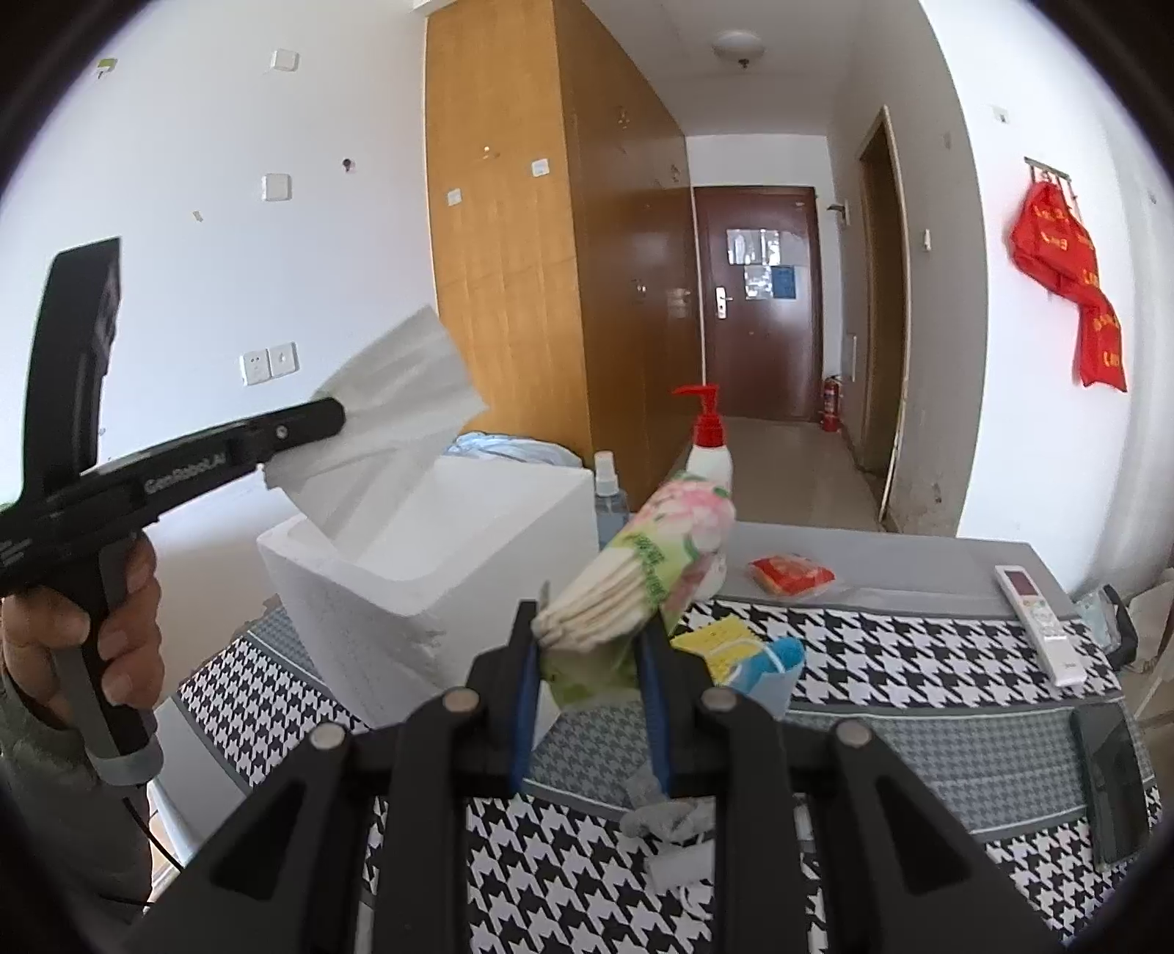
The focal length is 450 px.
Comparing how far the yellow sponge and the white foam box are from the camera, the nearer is the white foam box.
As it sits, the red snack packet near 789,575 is 0.030 meters tall.
